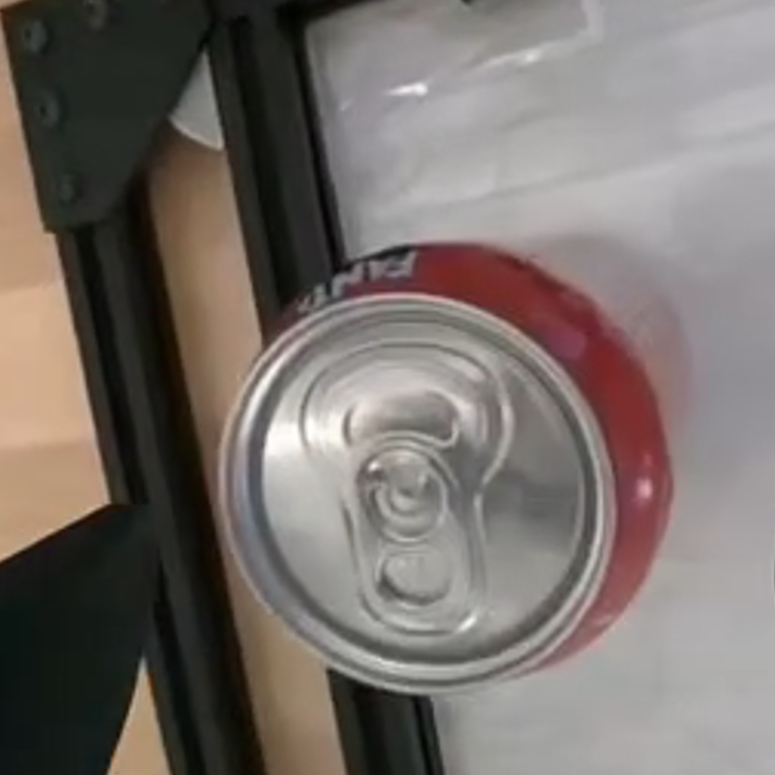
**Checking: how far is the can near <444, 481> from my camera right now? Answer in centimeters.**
About 13.8 cm.

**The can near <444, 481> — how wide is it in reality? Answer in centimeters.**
About 6.4 cm.

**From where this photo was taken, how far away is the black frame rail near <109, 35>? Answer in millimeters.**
About 257 mm.

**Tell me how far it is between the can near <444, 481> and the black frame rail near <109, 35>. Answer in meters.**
About 0.174 m.

